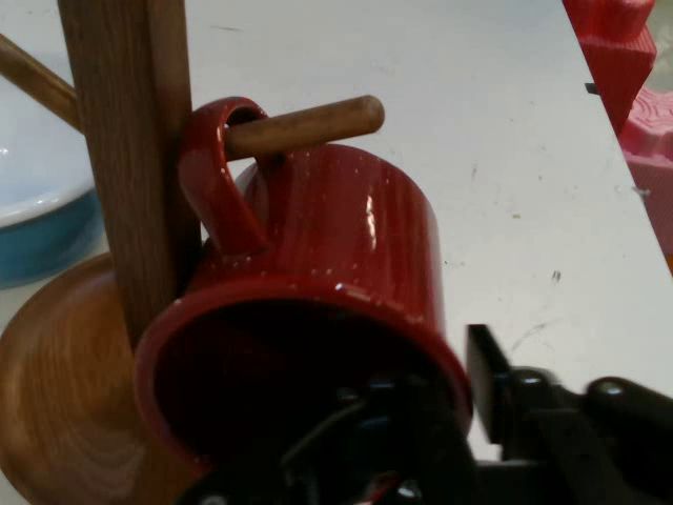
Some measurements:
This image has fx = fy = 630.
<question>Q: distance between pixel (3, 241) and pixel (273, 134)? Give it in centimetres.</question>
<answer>The distance is about 16.0 cm.</answer>
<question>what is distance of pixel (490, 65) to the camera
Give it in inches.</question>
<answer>It's roughly 20.8 in from the lens.</answer>
